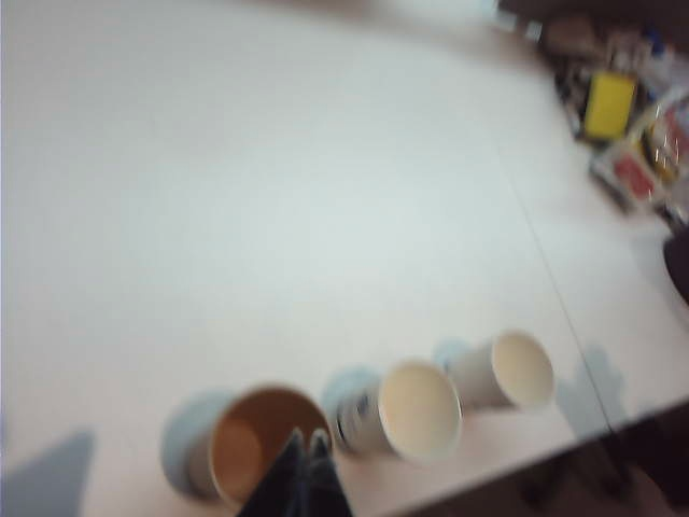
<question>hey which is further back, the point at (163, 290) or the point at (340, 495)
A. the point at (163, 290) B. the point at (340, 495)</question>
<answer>A</answer>
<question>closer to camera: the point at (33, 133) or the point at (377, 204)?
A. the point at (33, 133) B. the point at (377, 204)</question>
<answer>A</answer>
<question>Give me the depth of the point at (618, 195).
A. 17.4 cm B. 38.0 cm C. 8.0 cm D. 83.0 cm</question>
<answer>D</answer>
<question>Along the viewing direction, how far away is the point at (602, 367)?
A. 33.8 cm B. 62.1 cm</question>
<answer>B</answer>
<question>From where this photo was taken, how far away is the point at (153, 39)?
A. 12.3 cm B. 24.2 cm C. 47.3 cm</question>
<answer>C</answer>
